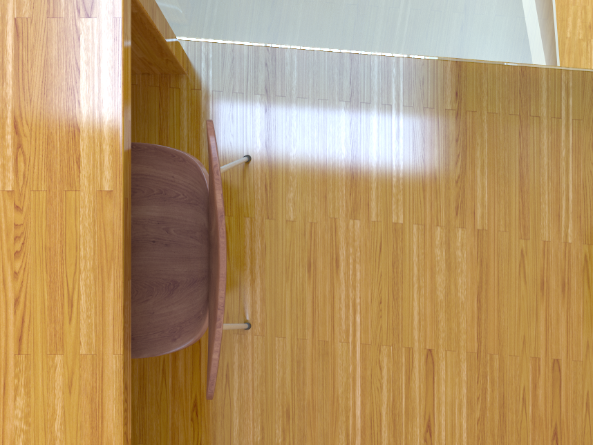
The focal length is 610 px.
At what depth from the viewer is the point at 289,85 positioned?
150 centimetres

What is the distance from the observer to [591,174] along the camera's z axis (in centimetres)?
152

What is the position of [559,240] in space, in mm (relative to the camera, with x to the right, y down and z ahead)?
(645, 43, 1520)

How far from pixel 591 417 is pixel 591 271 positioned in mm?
356

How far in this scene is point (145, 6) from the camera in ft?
3.41

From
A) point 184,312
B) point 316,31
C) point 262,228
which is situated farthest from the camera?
point 262,228

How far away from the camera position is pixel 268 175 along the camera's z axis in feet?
4.93

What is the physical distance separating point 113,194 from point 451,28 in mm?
786

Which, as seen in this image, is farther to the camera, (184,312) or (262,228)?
(262,228)

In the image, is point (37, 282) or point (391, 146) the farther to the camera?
point (391, 146)

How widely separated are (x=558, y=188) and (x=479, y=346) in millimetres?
432

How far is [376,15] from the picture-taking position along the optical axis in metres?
1.22

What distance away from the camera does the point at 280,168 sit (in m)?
1.50

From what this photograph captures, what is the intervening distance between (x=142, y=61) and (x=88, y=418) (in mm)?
805

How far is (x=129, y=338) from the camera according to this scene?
0.93 m

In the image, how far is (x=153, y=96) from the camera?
1.49 m

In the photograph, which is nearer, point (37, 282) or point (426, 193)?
point (37, 282)

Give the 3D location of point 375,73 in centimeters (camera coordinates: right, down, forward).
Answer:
(19, -37, 151)

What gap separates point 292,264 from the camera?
4.94 ft

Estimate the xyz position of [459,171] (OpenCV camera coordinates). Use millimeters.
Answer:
(399, -125, 1513)

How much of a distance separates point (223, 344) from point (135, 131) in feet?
1.86

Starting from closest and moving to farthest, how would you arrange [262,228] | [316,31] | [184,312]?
1. [184,312]
2. [316,31]
3. [262,228]

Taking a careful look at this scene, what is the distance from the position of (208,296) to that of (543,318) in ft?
2.89
